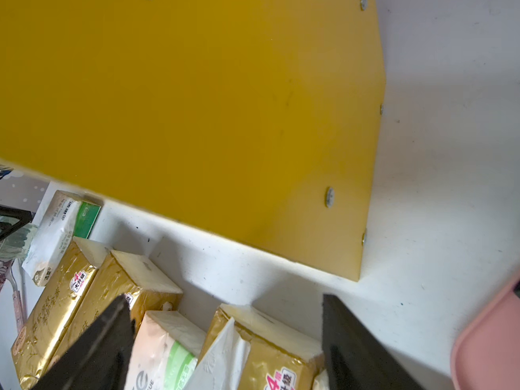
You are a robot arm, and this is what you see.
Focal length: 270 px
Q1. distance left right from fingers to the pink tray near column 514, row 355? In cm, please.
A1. 19.0 to the right

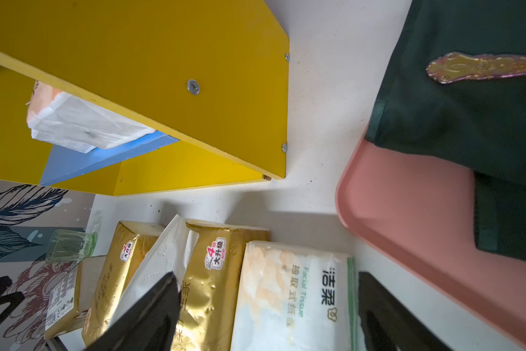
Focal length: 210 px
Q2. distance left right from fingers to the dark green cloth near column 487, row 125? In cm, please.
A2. 15.6 to the right

